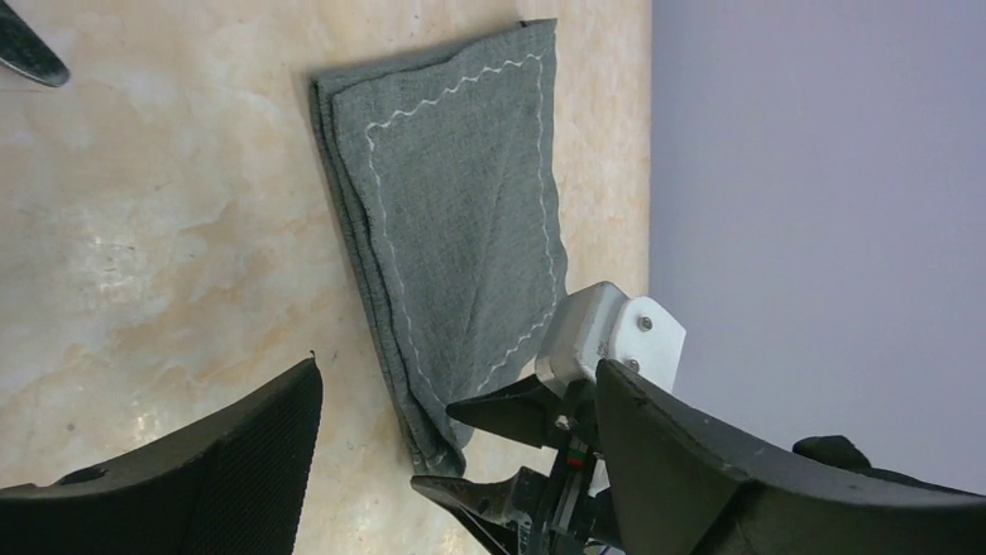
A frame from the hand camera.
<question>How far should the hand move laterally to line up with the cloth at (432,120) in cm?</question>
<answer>Left 1.6 cm</answer>
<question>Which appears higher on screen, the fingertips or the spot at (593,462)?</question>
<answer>The fingertips</answer>
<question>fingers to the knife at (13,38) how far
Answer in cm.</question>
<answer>16.1 cm</answer>
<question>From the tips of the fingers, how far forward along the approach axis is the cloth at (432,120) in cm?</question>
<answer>21.0 cm</answer>
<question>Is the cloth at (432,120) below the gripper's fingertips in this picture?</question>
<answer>No</answer>
